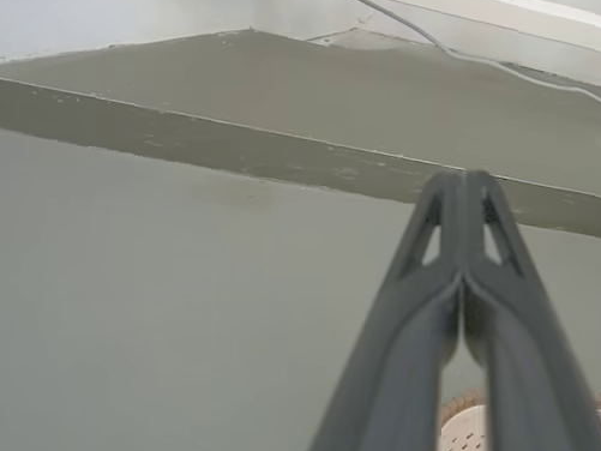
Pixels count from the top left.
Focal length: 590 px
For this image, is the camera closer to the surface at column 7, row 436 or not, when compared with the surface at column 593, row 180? yep
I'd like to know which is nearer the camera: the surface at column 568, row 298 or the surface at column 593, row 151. the surface at column 568, row 298
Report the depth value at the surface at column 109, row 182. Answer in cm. 74.7 centimetres
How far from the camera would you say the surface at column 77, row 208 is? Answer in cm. 71.6 centimetres
